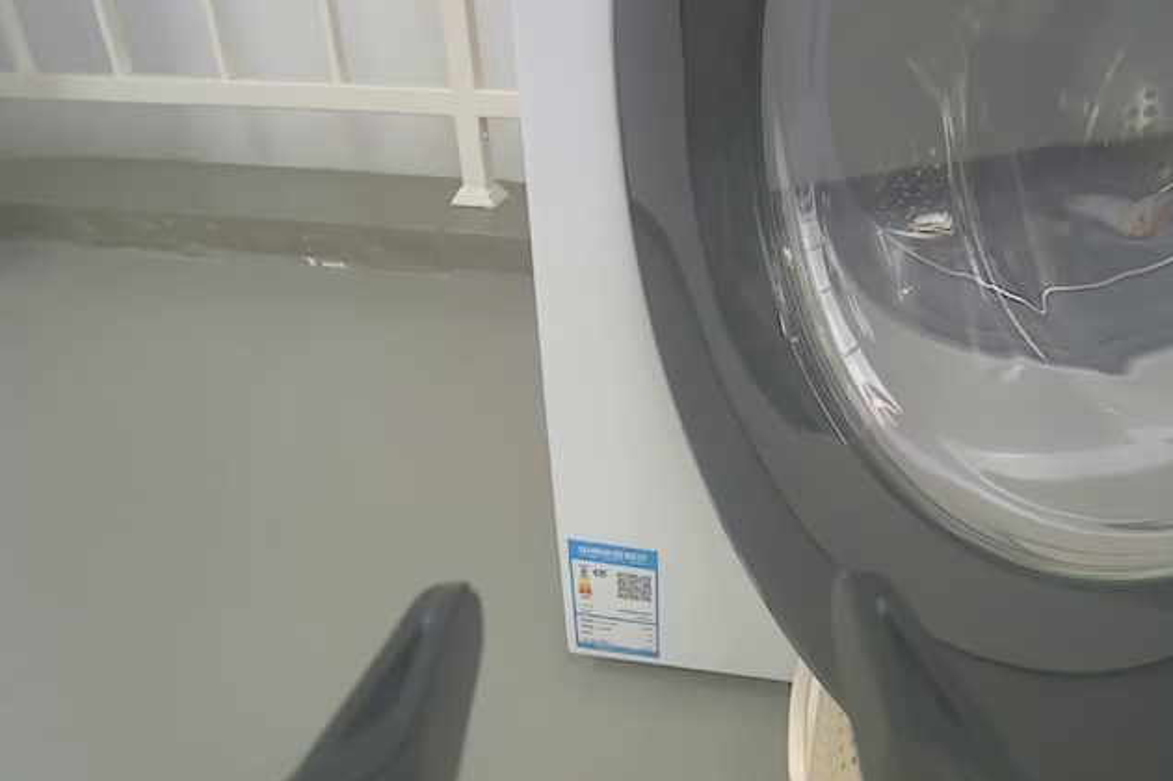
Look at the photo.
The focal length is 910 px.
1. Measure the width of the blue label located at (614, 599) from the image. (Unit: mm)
67mm or so.
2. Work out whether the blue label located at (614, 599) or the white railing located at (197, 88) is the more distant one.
Farther: the white railing
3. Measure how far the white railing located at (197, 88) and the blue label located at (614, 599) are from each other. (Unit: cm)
~108.7cm
